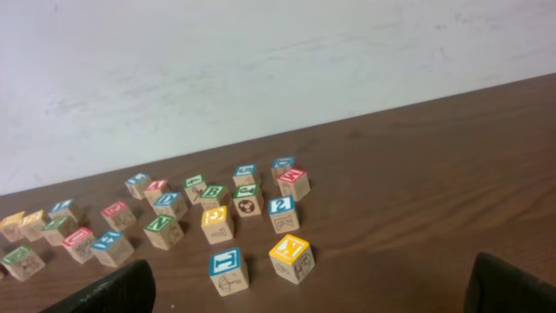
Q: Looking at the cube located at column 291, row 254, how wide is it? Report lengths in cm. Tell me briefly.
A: About 4.5 cm, judging by the image.
